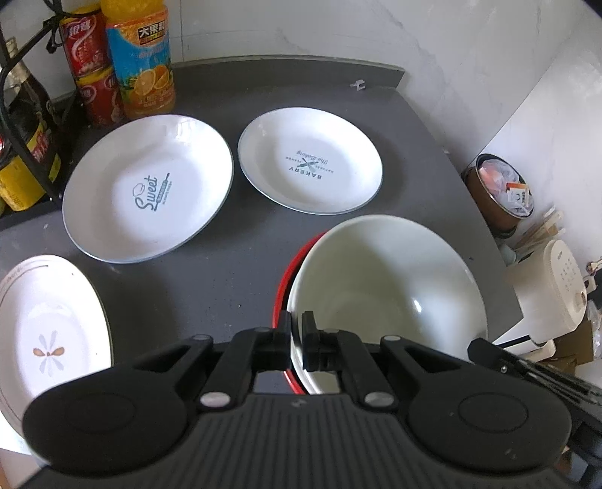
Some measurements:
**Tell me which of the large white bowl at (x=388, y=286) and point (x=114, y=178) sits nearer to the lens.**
the large white bowl at (x=388, y=286)

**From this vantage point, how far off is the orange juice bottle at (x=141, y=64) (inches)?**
9.6 inches

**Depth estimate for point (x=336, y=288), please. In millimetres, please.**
206 millimetres

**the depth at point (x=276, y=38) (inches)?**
13.8 inches

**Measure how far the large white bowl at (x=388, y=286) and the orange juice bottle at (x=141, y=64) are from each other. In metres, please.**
0.367 metres

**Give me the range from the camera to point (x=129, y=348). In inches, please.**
8.5 inches

